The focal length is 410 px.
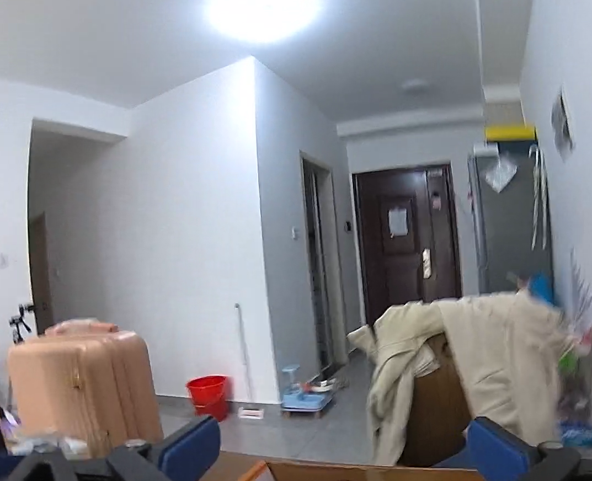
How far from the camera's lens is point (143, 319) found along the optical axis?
326.9cm

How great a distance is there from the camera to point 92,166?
360.1 centimetres

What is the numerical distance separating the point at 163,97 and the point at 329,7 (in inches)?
63.79

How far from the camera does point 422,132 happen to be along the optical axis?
4.444 meters

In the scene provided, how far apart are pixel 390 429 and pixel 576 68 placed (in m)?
1.648

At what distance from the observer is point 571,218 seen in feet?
6.094

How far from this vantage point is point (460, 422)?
908 millimetres

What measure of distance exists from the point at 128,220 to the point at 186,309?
982 mm

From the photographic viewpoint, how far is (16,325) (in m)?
2.036

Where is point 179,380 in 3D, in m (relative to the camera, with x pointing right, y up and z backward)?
(-0.976, -1.093, -3.110)

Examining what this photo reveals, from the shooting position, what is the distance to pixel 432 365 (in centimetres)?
97.7

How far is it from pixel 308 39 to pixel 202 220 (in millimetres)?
1552

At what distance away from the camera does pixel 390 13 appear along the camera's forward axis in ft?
7.947

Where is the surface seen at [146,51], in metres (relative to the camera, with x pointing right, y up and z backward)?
(-1.096, 1.410, -2.624)

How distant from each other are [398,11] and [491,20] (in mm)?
608

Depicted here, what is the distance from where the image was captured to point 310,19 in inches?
99.02

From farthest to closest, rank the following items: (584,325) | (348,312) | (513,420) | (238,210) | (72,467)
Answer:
(348,312)
(238,210)
(584,325)
(513,420)
(72,467)

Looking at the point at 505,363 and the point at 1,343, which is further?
the point at 1,343

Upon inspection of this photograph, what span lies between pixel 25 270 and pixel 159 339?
50.51 inches

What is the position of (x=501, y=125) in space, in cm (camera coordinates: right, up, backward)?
(173.8, 108.8, -318.8)

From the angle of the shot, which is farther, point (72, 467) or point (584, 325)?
point (584, 325)

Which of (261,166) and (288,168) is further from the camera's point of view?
(288,168)

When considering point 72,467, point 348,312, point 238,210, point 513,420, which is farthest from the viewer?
point 348,312
